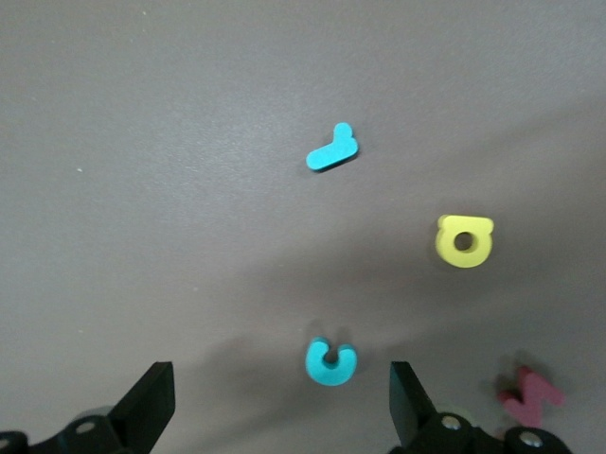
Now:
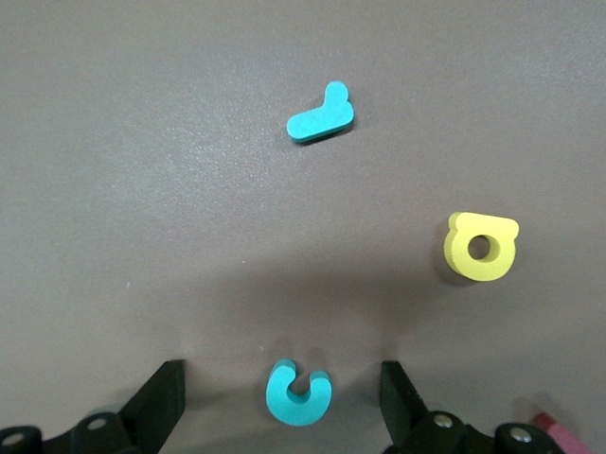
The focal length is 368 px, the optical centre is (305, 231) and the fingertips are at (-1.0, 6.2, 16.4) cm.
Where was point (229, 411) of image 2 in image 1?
[279, 378]
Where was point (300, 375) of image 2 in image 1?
[331, 348]
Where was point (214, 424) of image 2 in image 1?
[266, 388]
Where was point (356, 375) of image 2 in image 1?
[374, 345]
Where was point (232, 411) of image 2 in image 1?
[281, 378]
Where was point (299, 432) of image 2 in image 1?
[334, 390]
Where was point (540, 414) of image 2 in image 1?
[520, 367]
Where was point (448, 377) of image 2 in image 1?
[445, 343]
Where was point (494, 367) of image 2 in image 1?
[482, 332]
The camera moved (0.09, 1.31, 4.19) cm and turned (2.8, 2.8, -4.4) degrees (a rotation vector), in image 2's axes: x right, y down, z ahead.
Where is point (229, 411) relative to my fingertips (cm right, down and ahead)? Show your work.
In image 1: (279, 378)
Lens distortion: small
With the camera's turn undone = (279, 378) rotated by (-2.8, -2.8, 4.4) degrees = (248, 397)
Parallax in x = 248 − 229 = 19 px
Pixels from centre = 248 − 305 = -57 px
Depth = (focal length × move right − pixels from centre × move ahead) ÷ parallax = (368 × 0.09 − (-57) × 4.19) ÷ 19 = (33.12 − (-238.83)) ÷ 19 = 271.95 ÷ 19 = 14.3 cm
Right of the camera = (x − centre x) × depth ÷ focal length = (229 − 305) × 14.3 ÷ 368 = -3.0 cm
Down from the camera = (y − centre y) × depth ÷ focal length = (411 − 231) × 14.3 ÷ 368 = 7.0 cm
From the fingertips = (right, down, depth) − fingertips = (-3.0, 7.0, 14.3) − (-1.0, 6.2, 16.4) = (-2.0, 0.8, -2.1) cm
Between the fingers? yes
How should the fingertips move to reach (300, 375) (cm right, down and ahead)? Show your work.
In image 1: (331, 348)
Lens distortion: small
With the camera's turn undone = (331, 348) rotated by (-2.8, -2.8, 4.4) degrees = (303, 369)
Parallax in y = 369 − 375 = -6 px, too small to triangulate
Depth by eye ≈ 14.5 cm
Right of the camera = (x − centre x) × depth ÷ focal length = (300 − 305) × 14.5 ÷ 368 = -0.2 cm
Down from the camera = (y − centre y) × depth ÷ focal length = (375 − 231) × 14.5 ÷ 368 = 5.7 cm
From the fingertips = (right, down, depth) − fingertips = (-0.2, 5.7, 14.5) − (-1.0, 6.2, 16.4) = (0.8, -0.5, -1.9) cm
Between the fingers? yes
